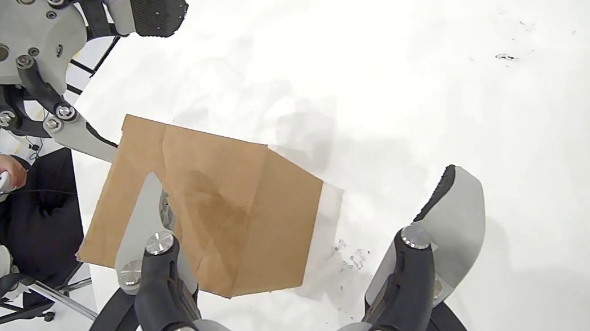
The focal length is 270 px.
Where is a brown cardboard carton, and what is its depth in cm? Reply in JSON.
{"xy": [245, 208], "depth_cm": 14.1}
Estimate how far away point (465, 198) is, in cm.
8.2
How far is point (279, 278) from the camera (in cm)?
16.9
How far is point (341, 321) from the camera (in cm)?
17.8
